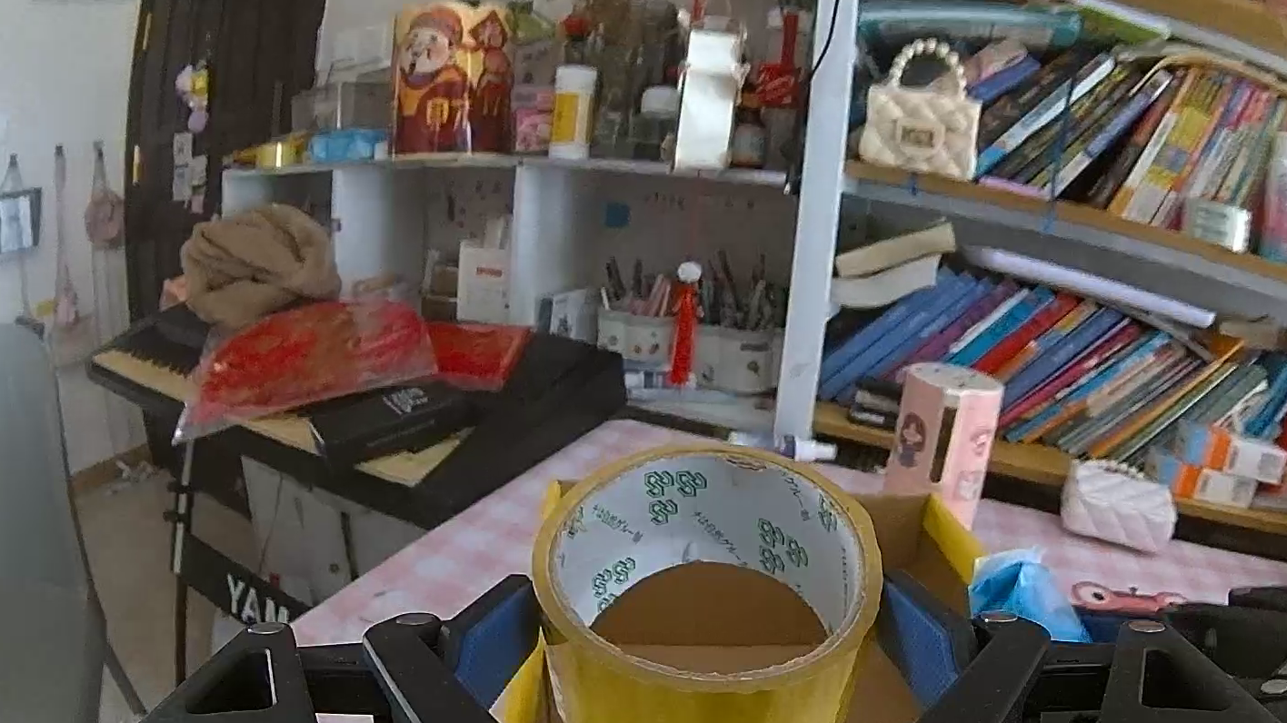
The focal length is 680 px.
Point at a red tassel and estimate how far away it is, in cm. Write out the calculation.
Position in the image: (685, 307)
Edges: (678, 386), (690, 261)
Size in pixels = √((690 − 678)² + (386 − 261)²) = 126 px
True size ≈ 14.3 cm
Distance from the camera = focal length × true size / size in pixels = 680 × 14.3 / 126 = 77.2 cm
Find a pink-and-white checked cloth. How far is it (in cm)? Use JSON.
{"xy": [483, 545], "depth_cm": 50.8}
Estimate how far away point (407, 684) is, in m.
0.076
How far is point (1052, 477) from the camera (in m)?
0.681
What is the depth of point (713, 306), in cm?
93.7
